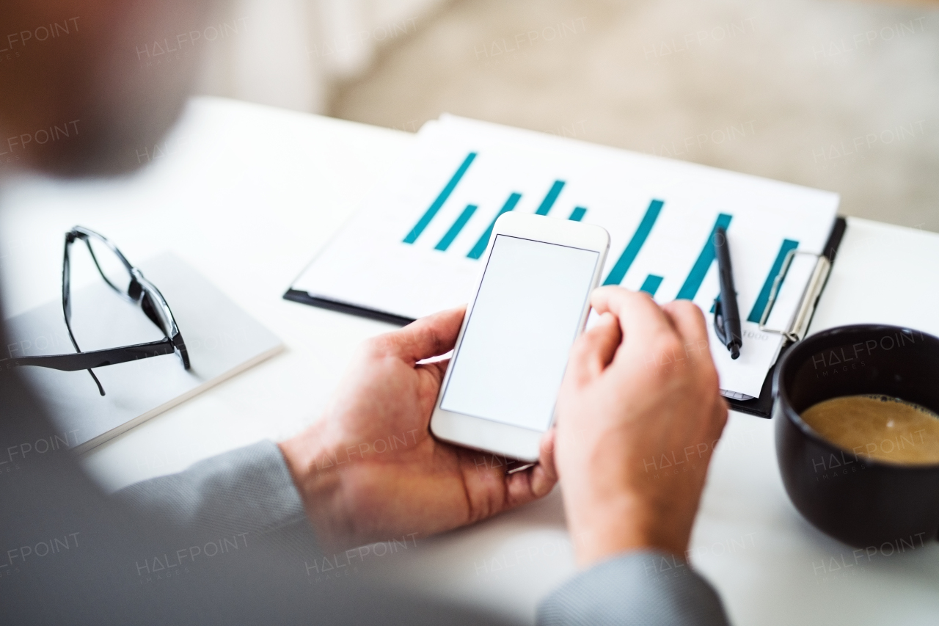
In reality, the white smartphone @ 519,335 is 5.8 centimetres wide.
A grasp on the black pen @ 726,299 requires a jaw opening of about 1.3 centimetres.
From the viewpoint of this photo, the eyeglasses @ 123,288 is 65.9 centimetres away.
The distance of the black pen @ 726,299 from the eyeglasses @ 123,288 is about 36.0 centimetres.
